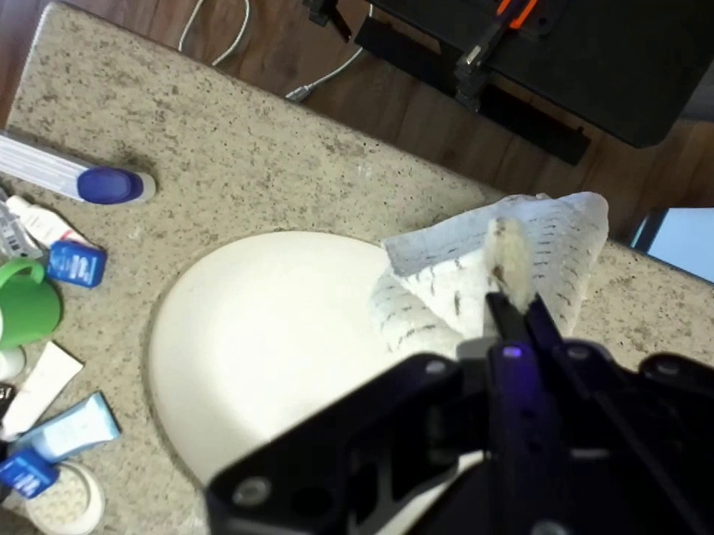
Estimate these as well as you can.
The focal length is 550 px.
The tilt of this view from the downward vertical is 14 degrees.
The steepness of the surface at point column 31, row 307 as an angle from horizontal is 89 degrees.
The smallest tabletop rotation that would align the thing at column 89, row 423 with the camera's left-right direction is 30 degrees.
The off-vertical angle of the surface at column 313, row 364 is 88 degrees.
